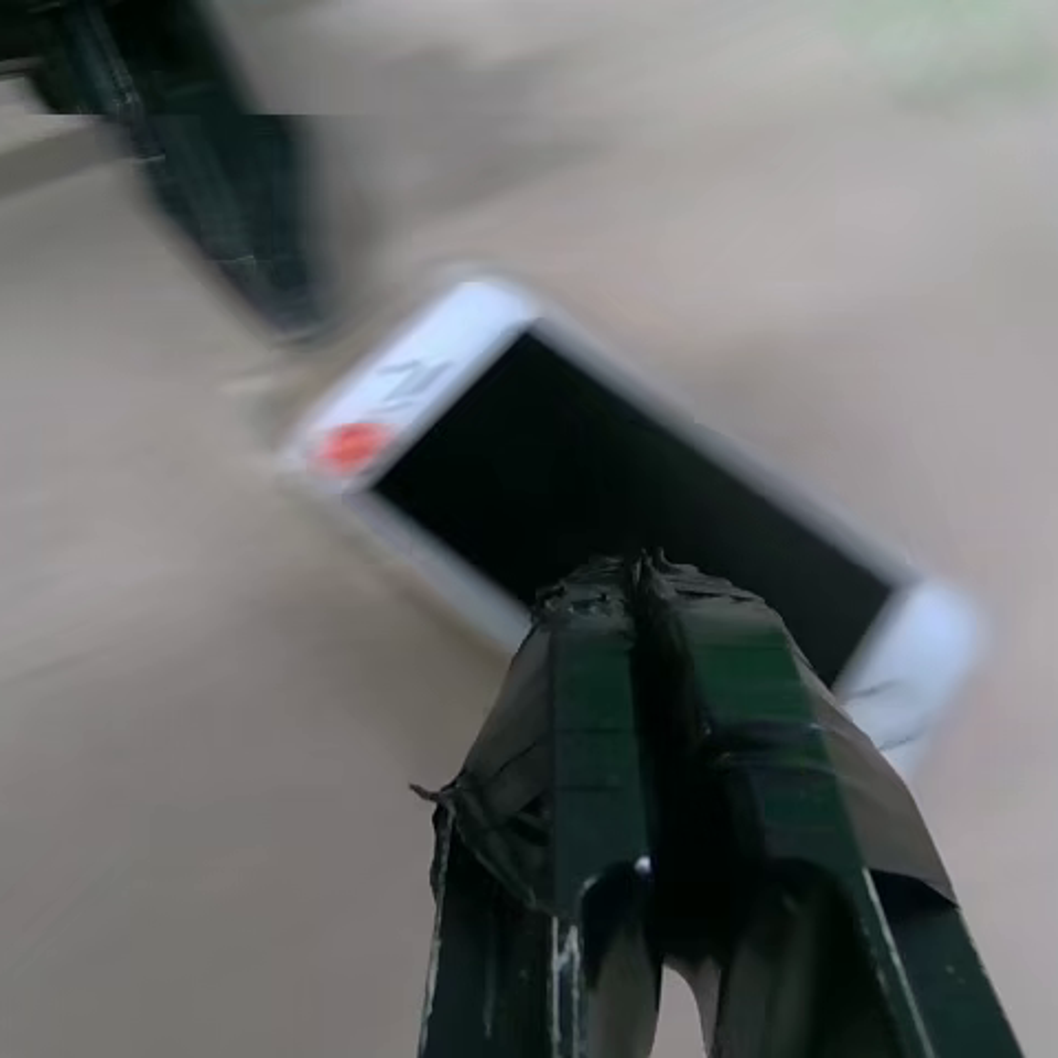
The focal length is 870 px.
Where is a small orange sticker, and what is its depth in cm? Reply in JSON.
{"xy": [349, 446], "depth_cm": 16.6}
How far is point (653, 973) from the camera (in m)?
0.062
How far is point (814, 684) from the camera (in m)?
0.070
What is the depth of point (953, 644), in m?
0.156
